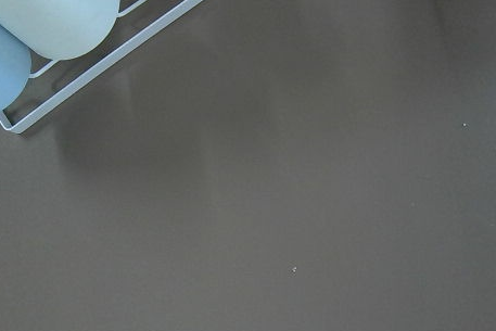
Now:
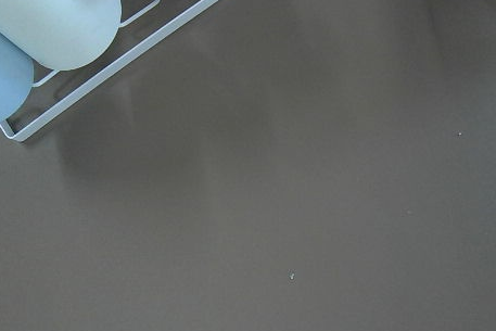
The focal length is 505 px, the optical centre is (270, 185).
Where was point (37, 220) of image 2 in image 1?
[35, 213]
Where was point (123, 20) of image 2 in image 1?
[121, 9]
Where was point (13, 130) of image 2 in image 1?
[10, 122]
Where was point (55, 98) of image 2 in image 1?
[53, 89]
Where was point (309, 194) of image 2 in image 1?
[312, 187]
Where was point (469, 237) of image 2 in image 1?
[473, 229]
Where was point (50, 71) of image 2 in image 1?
[48, 61]
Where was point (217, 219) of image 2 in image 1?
[218, 212]
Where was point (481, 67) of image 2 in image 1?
[486, 57]
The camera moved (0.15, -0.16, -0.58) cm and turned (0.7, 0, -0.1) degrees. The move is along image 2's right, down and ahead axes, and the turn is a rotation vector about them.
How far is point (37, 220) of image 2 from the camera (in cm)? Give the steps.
Match in image 1: (35, 213)
Lens distortion: small
Without the rotation = (35, 213) rotated by (-0.7, 0, 0.1) degrees = (35, 219)
Parallax in x = 35 - 37 = -2 px, too small to triangulate
Estimated depth: about 42.3 cm
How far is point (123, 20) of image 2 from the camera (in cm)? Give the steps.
Match in image 1: (121, 9)
Lens distortion: small
Without the rotation = (121, 9) rotated by (-0.7, 0, 0.1) degrees = (122, 16)
Parallax in y = 16 - 20 = -4 px, too small to triangulate
Estimated depth: about 43.2 cm
